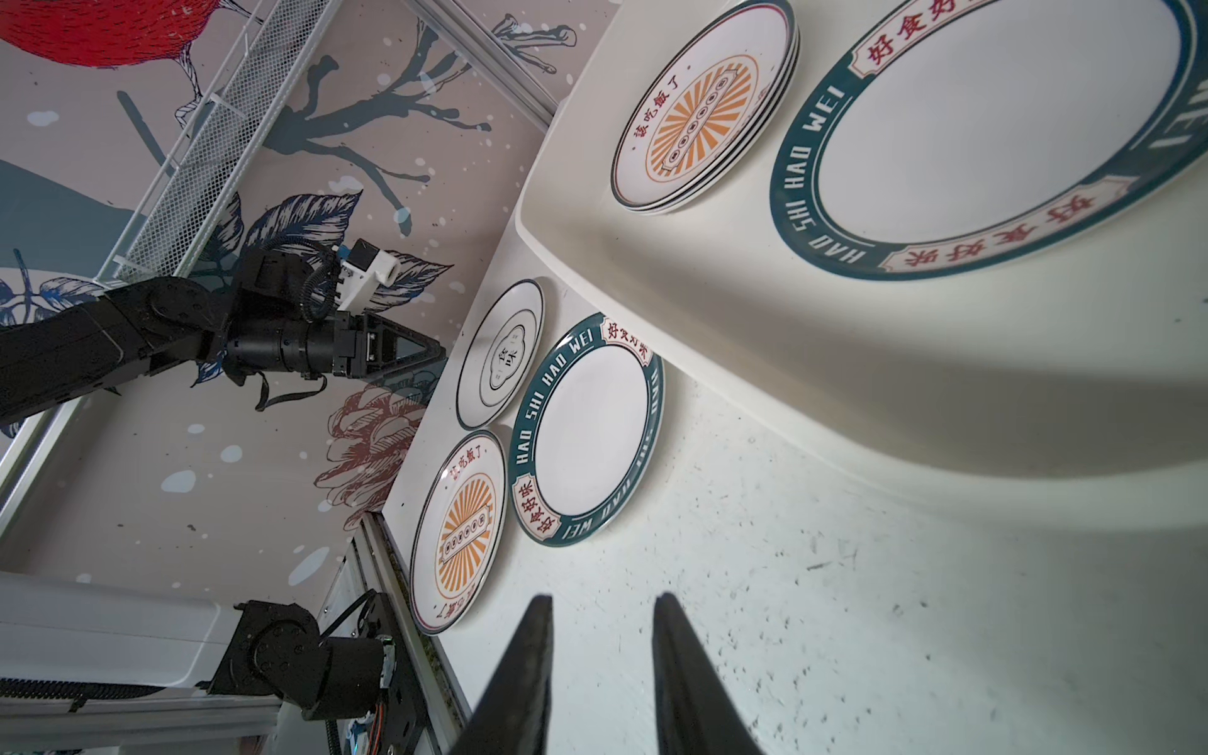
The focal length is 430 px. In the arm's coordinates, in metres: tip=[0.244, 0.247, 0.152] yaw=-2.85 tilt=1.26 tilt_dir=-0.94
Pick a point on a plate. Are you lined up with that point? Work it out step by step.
Plate: pixel (463, 517)
Spot straight below the gripper: (844, 656)
Error right in the picture ≈ -0.333 m
Error up in the picture ≈ 0.135 m
Picture right, in the arm's axes = (cos(yaw), sin(yaw)) = (cos(-2.85), sin(-2.85)) = (-0.958, -0.287)
Picture up, in the arm's axes = (-sin(yaw), cos(yaw)) = (0.287, -0.958)
Move = error right · picture right + error up · picture up = -0.333 · (-0.958, -0.287) + 0.135 · (0.287, -0.958) = (0.358, -0.034) m
New position = tip + move = (0.244, 0.247) + (0.358, -0.034) = (0.602, 0.213) m
Distance to move = √(0.358² + (-0.034)²) = 0.360 m
Lined up (within 0.02 m)? 0.360 ≥ 0.02, so no
